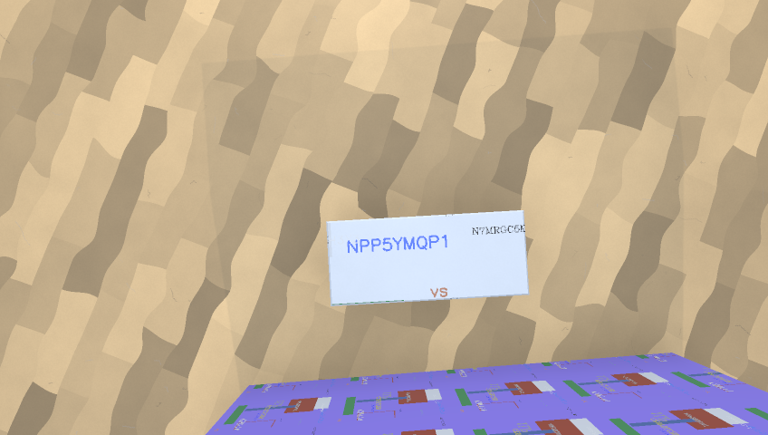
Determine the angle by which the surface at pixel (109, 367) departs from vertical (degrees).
90

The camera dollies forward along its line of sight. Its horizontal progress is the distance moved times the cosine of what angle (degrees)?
88

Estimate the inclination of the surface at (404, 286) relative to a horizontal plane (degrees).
0

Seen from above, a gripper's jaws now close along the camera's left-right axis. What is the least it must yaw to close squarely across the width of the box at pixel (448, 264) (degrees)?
87

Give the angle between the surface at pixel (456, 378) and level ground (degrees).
90

